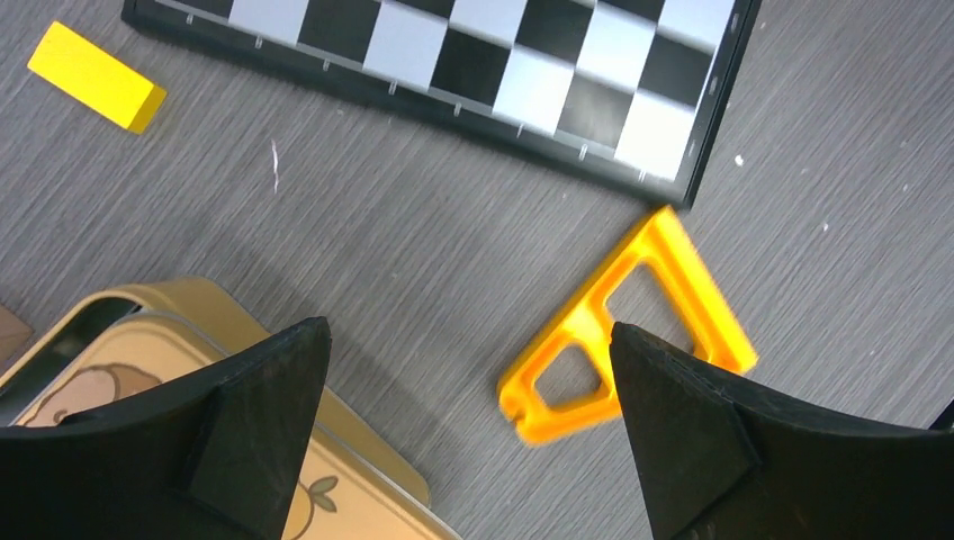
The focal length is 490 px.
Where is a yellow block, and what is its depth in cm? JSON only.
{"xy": [71, 62], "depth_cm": 22.0}
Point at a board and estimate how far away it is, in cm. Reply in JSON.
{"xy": [584, 81], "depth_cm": 23.3}
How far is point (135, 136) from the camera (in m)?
0.24
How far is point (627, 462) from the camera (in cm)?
26.9
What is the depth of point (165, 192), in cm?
24.0
